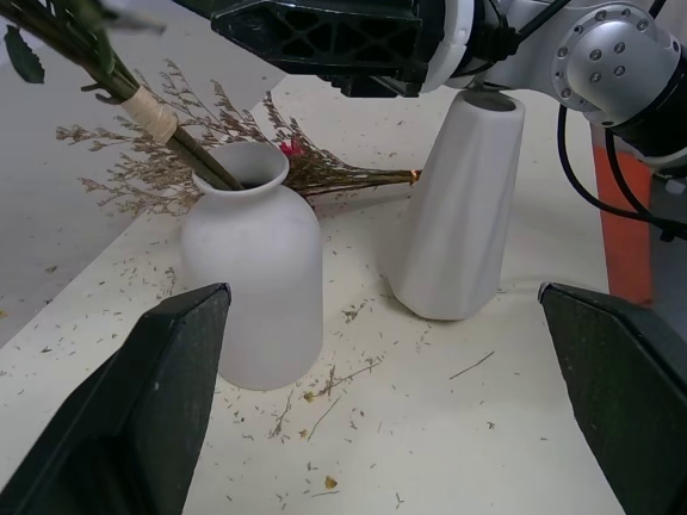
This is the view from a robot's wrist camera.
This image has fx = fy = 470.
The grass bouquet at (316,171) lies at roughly 40 centimetres from the camera.
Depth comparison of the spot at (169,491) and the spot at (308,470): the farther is the spot at (308,470).
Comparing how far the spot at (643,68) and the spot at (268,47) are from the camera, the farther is the spot at (643,68).
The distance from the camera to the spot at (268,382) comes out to 28 centimetres.
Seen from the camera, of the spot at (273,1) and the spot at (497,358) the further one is the spot at (497,358).
